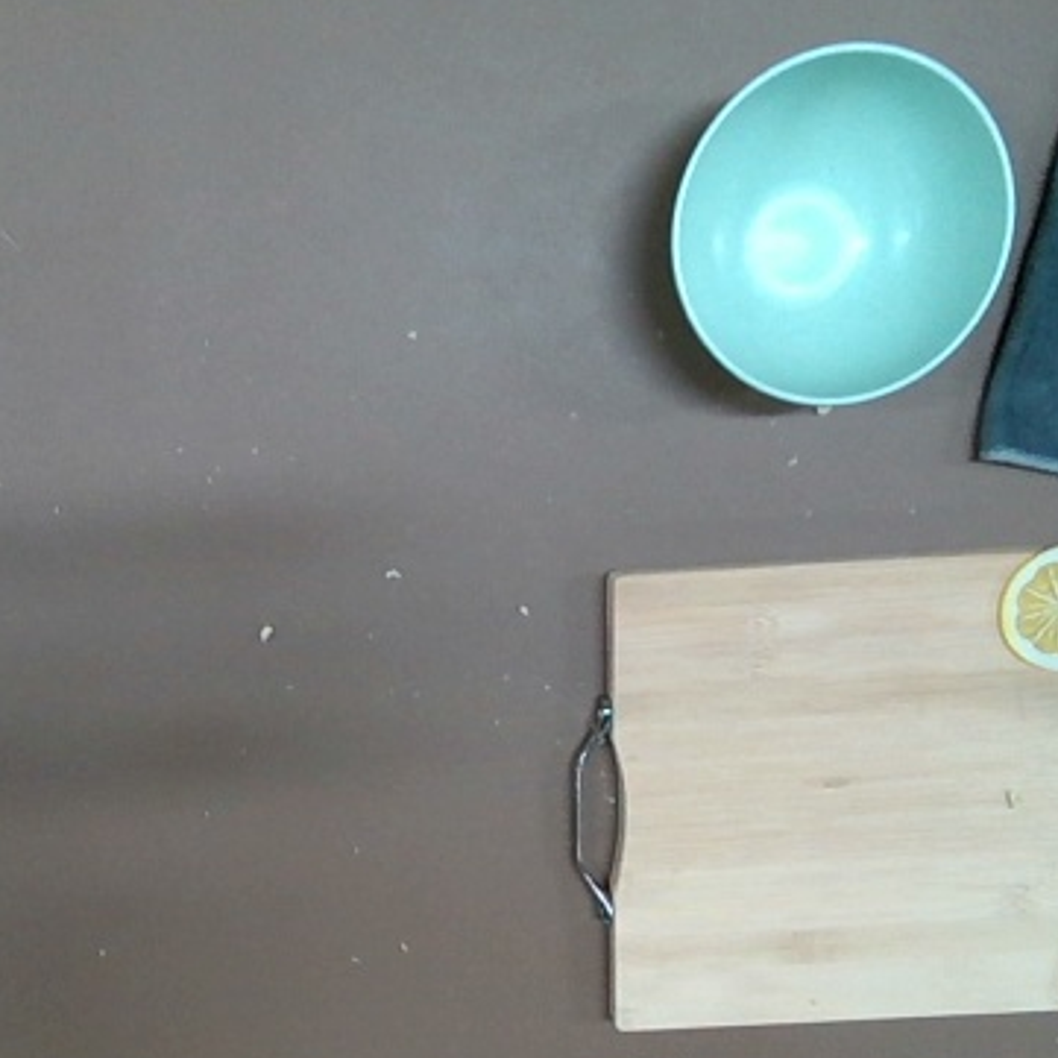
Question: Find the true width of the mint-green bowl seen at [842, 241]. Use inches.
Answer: 5.2

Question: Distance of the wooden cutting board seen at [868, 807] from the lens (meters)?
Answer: 0.546

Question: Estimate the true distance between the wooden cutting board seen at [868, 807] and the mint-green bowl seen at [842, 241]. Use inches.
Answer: 10.2

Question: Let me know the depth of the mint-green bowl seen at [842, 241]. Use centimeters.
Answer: 48.3

